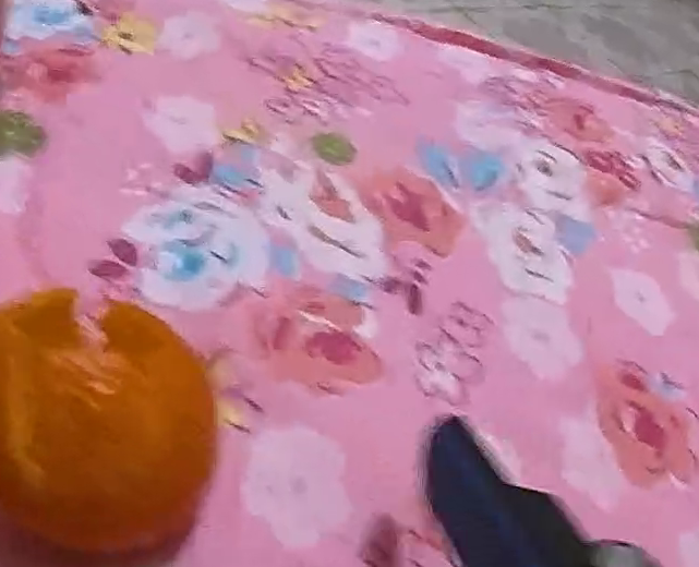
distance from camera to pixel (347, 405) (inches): 6
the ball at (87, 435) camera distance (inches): 4
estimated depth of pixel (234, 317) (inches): 6
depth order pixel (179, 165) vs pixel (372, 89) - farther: pixel (372, 89)
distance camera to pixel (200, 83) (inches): 8
